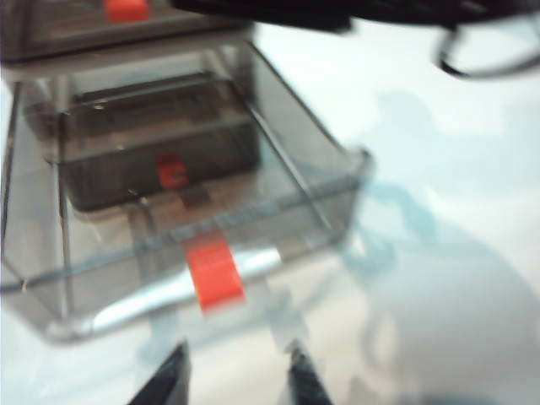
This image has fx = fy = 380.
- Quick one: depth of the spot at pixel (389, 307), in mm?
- That's 208mm.
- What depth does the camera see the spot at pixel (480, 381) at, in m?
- It's roughly 0.179m from the lens.
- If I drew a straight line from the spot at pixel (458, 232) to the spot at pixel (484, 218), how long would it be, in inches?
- Roughly 1.0in in a straight line.
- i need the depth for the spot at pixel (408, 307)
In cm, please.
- Roughly 20.8cm.
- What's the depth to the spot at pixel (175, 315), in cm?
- I'd estimate 20.9cm.
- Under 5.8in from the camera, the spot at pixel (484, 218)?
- no
